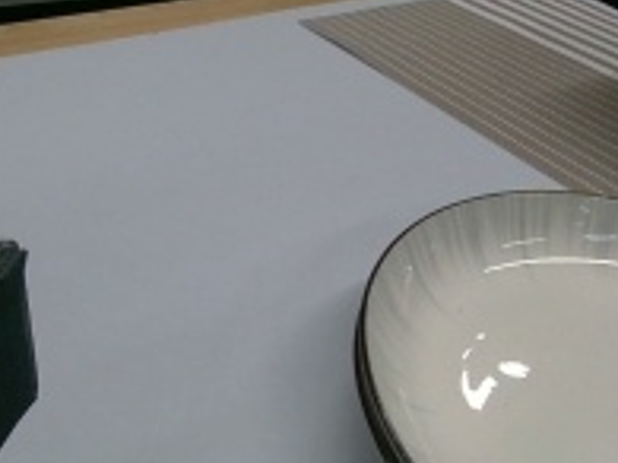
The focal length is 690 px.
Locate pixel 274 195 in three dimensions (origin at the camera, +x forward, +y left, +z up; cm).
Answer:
(32.1, 1.6, 1.7)

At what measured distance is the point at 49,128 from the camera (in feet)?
1.135

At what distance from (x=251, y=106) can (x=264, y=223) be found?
0.110 m

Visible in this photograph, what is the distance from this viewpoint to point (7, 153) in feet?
1.059

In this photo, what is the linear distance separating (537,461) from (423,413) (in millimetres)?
38

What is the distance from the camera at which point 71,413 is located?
0.698 ft

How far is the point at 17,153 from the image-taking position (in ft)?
1.062

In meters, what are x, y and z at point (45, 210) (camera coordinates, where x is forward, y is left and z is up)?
(0.293, 0.113, 0.009)

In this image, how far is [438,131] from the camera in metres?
0.391

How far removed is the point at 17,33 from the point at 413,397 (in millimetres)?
367

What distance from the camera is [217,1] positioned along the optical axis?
1.784 feet

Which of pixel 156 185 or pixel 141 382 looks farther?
pixel 156 185

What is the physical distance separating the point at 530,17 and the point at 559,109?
0.165m

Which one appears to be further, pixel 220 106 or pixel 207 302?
pixel 220 106

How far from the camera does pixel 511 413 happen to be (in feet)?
0.724

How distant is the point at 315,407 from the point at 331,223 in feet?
0.337

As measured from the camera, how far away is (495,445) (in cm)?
21.0

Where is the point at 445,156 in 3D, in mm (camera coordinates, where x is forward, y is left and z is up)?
(368, -72, 40)

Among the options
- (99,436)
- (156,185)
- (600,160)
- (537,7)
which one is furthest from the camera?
(537,7)

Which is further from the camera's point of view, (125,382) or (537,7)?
(537,7)

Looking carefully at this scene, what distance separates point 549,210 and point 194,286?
5.59 inches

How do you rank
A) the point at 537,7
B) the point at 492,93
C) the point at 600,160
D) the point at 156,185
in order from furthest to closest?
the point at 537,7 > the point at 492,93 > the point at 600,160 > the point at 156,185

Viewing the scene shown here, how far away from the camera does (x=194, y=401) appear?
223mm
